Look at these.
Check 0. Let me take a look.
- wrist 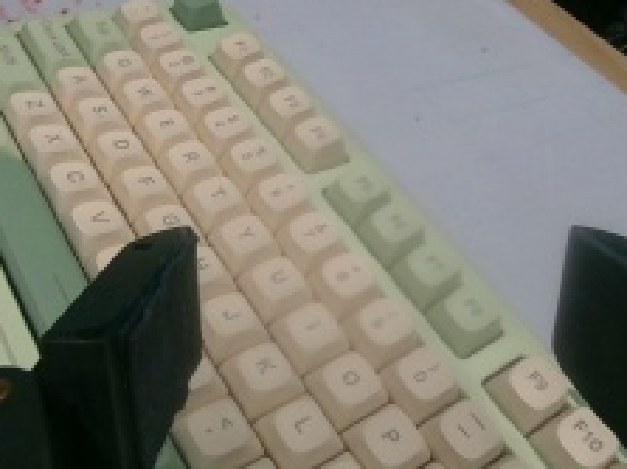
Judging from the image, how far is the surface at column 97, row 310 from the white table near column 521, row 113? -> 31.6 centimetres
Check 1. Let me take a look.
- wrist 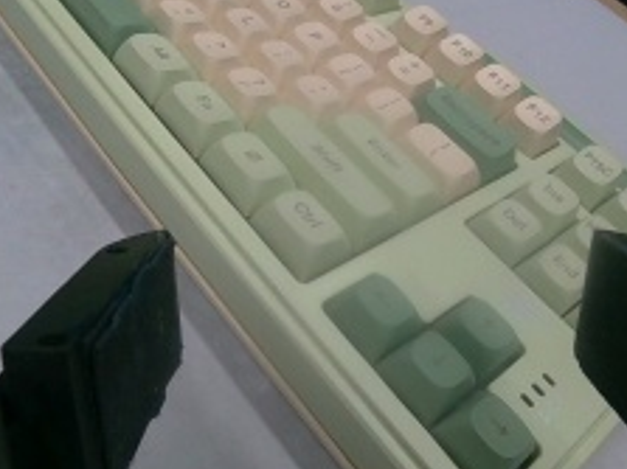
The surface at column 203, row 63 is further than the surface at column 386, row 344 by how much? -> 4.7 centimetres
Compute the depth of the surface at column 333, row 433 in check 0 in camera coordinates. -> 15.5 centimetres
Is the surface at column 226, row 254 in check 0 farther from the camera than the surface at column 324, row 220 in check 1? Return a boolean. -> true
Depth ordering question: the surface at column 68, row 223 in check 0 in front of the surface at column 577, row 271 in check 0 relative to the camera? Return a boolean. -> false
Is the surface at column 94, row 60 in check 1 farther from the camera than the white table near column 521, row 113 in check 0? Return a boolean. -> false
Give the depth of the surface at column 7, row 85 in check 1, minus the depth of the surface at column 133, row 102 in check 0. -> -2.9 centimetres
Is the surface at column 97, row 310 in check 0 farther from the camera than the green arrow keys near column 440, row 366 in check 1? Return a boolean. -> false
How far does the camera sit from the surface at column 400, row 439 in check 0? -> 15.6 centimetres
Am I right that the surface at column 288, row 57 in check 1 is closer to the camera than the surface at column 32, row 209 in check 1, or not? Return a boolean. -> false
